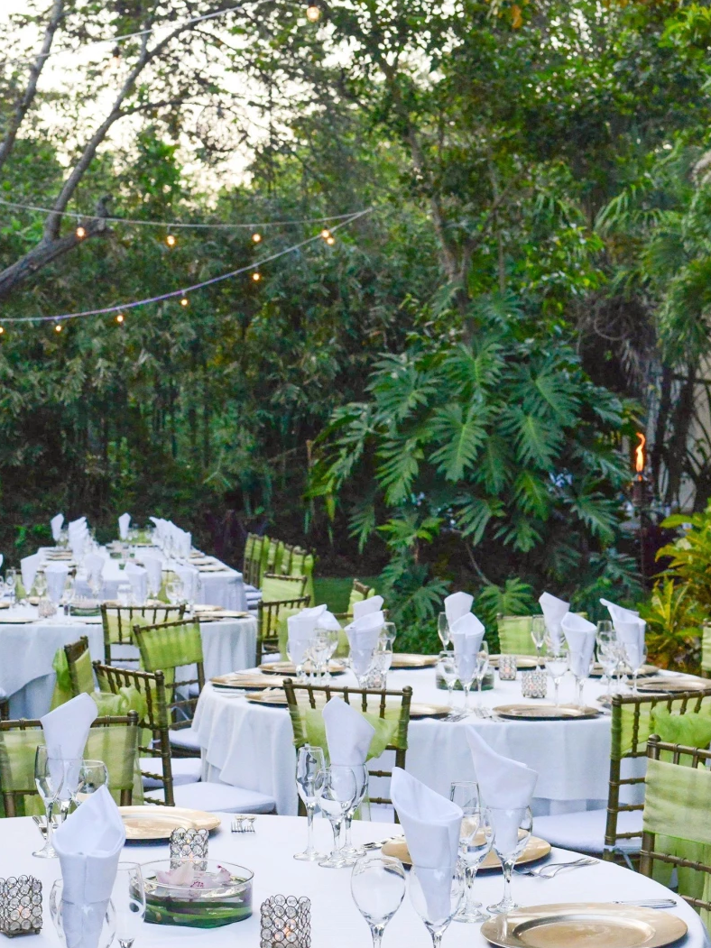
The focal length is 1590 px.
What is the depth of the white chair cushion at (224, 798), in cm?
566.0
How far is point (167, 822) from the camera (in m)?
3.660
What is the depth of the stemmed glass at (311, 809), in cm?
333.6
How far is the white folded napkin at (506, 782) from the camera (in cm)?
293.4
